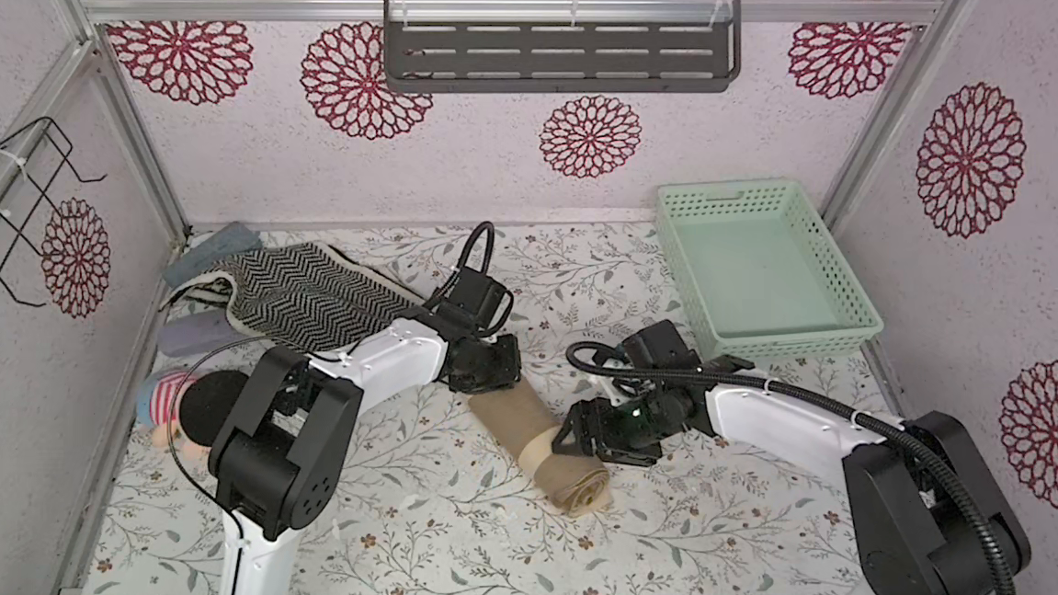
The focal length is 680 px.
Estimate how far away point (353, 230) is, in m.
1.23
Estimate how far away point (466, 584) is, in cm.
84.8
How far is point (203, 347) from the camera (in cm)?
105.9
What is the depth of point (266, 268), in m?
1.13
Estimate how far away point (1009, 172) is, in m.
0.87
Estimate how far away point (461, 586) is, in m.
0.85
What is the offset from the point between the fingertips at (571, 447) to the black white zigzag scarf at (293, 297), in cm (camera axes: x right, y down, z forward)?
-40.9, -19.8, 15.4
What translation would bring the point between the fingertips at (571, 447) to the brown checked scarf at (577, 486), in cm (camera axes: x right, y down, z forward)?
-0.1, 3.4, -6.0
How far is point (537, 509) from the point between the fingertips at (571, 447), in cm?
9.3
